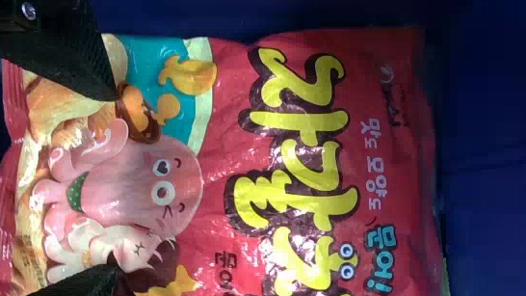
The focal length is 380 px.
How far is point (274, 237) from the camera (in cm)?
17.7
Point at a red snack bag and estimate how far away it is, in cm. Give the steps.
Pixel: (273, 222)
Edge pixels: (17, 210), (432, 194)
Apparent span = sqrt((432 - 17)^2 + (210 - 194)^2) = 415 px
True span ≈ 20.5 cm
Distance from the camera = focal length * true span / apparent span = 380 * 20.5 / 415 = 18.8 cm
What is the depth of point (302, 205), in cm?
17.9
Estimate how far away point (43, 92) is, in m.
0.17
